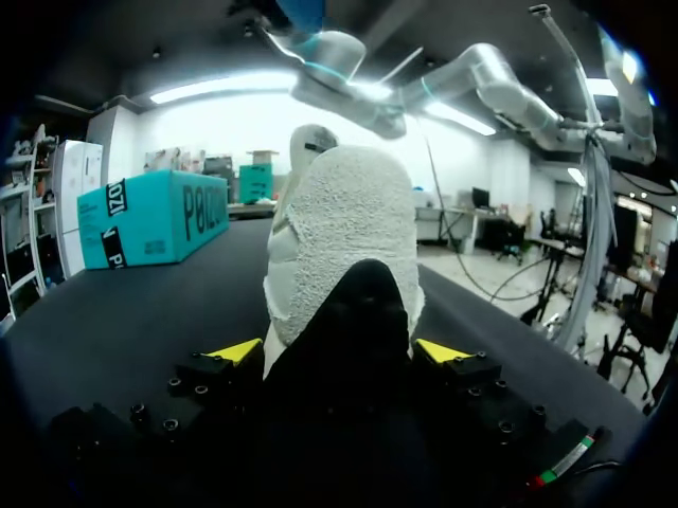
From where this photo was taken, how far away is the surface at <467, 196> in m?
3.63m
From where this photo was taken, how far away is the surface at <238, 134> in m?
2.56m
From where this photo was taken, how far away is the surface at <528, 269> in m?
2.63m
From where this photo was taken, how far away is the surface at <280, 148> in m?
2.77m
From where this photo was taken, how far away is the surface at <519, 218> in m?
2.87m
